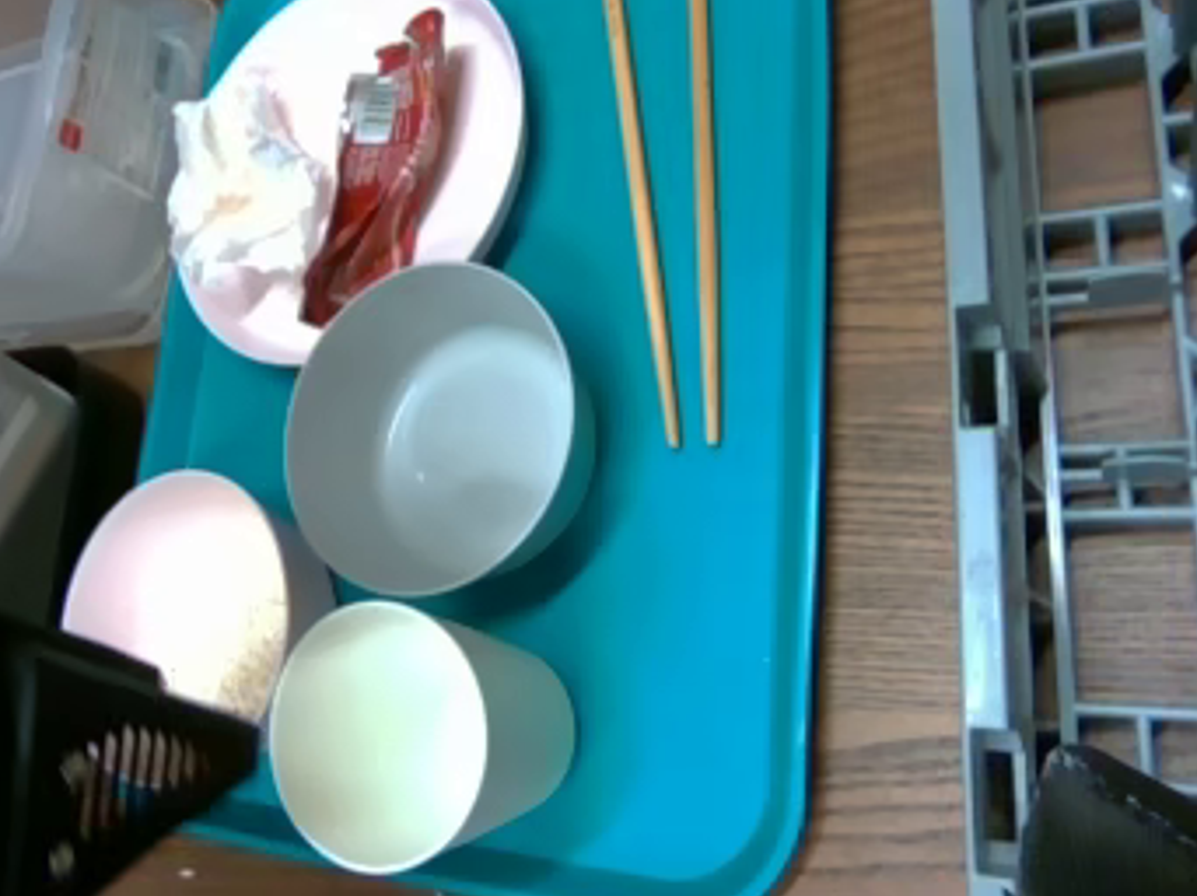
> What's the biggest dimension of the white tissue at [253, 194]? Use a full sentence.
The estimate for the length of the white tissue at [253, 194] is 11 centimeters.
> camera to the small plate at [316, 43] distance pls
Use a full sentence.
From where the picture was taken, the small plate at [316, 43] is about 52 centimeters away.
